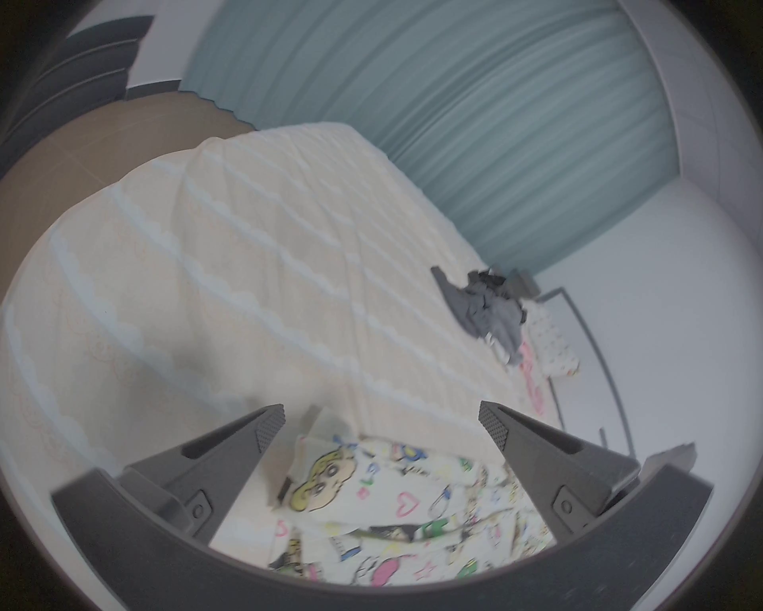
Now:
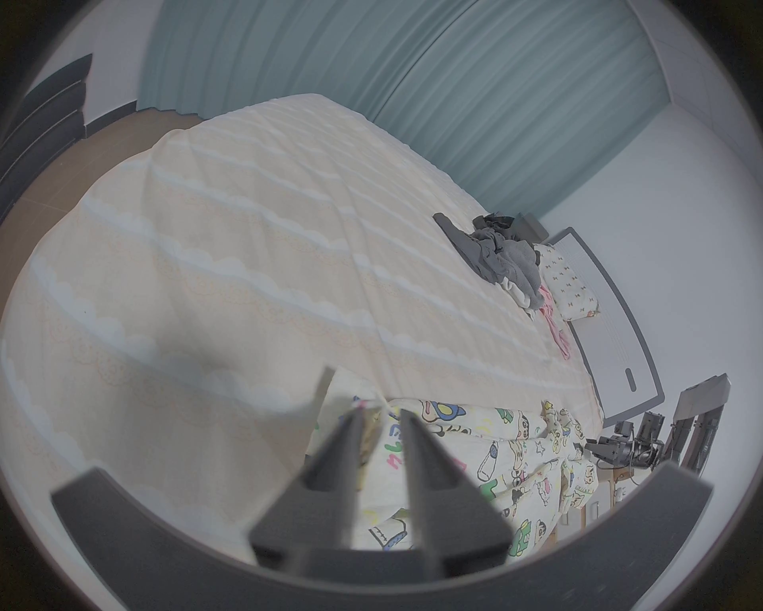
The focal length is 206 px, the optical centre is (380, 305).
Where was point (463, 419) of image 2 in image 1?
[425, 462]
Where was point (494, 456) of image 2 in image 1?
[447, 498]
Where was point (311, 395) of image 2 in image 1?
[297, 424]
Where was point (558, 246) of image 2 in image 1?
[548, 304]
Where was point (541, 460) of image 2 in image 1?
[495, 508]
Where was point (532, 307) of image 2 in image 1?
[511, 363]
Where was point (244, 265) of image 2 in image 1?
[257, 301]
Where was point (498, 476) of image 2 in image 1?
[449, 516]
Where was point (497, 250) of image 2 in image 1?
[485, 307]
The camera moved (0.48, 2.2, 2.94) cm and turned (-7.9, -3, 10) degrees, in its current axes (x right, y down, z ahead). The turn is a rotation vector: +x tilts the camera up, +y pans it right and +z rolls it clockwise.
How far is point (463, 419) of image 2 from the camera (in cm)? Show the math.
In image 1: (425, 462)
Lens distortion: too large to triangulate
Depth ~ 15.9 cm
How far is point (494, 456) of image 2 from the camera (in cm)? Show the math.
In image 1: (447, 498)
Lens distortion: too large to triangulate
Depth ~ 14.0 cm
